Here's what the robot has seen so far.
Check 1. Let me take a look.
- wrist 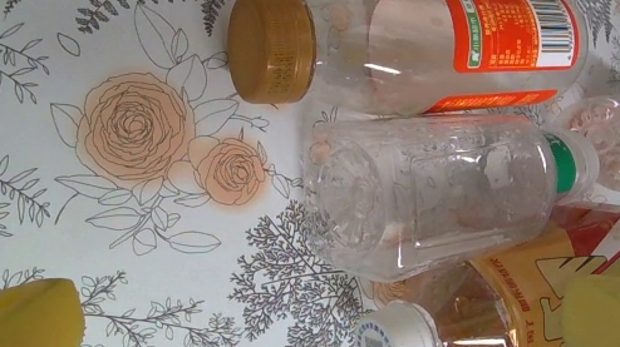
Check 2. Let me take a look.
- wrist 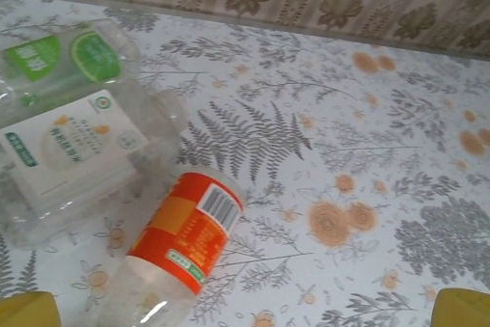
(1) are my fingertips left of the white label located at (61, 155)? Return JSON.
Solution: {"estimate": false}
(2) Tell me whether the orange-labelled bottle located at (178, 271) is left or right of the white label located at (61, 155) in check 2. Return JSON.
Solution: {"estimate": "right"}
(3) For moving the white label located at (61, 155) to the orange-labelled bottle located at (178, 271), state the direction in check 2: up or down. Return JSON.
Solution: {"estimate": "down"}
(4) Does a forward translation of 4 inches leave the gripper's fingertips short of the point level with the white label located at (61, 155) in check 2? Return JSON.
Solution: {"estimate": true}
